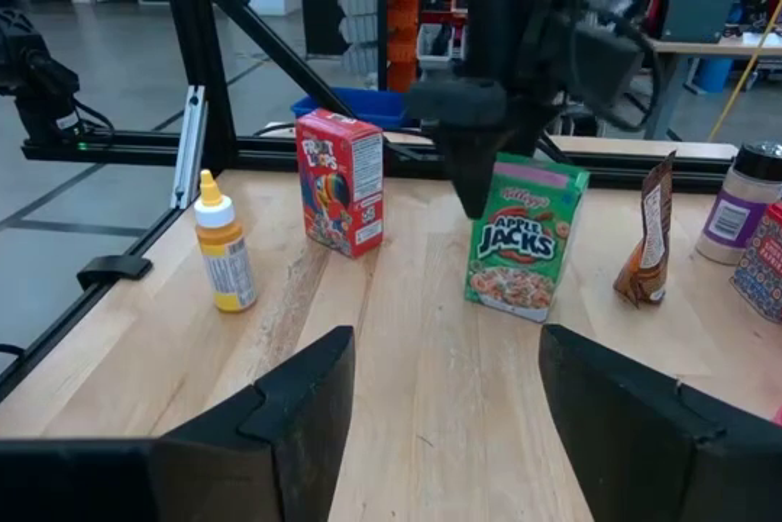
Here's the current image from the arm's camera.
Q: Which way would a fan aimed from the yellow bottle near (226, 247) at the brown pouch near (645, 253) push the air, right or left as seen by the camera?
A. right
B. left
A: A. right
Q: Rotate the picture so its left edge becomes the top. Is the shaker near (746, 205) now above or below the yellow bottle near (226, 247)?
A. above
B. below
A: B. below
